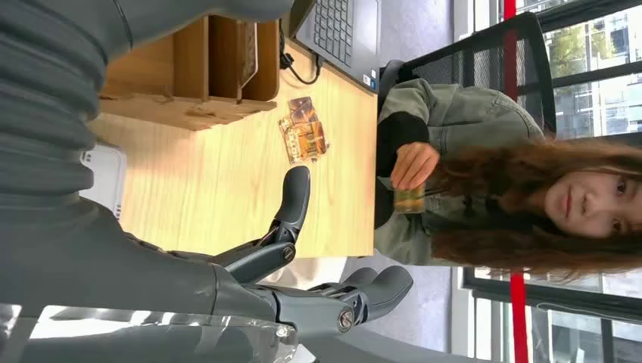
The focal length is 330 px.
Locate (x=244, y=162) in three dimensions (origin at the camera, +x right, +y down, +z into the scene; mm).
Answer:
(-95, -29, 410)

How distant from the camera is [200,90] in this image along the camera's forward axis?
0.840 ft

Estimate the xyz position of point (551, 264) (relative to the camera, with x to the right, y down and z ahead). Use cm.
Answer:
(45.1, 15.4, 63.2)

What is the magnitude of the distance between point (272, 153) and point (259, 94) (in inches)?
6.67

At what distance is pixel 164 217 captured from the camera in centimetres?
32.8

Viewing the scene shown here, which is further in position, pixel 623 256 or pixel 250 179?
pixel 623 256

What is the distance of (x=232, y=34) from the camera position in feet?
0.881

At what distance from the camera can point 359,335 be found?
4.122 feet

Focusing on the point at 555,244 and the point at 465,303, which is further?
the point at 465,303

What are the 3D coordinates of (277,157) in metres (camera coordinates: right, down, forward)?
(-0.060, -0.039, 0.453)

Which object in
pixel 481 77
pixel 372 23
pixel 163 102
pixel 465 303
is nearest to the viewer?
pixel 163 102

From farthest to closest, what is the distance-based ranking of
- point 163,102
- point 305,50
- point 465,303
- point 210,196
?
1. point 465,303
2. point 305,50
3. point 210,196
4. point 163,102

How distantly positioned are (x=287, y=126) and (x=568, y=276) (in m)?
0.607

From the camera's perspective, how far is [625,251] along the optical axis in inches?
21.92

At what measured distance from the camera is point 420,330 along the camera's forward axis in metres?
2.369

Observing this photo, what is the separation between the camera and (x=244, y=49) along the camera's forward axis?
0.257 meters

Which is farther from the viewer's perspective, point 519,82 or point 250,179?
point 519,82

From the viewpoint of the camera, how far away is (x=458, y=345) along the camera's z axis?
2827 mm

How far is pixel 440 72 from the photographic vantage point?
933mm

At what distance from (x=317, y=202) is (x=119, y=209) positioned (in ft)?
0.936

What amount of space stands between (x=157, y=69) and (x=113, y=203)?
13.0 cm

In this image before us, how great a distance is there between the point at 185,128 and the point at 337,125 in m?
0.283

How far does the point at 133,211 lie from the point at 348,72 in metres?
0.422
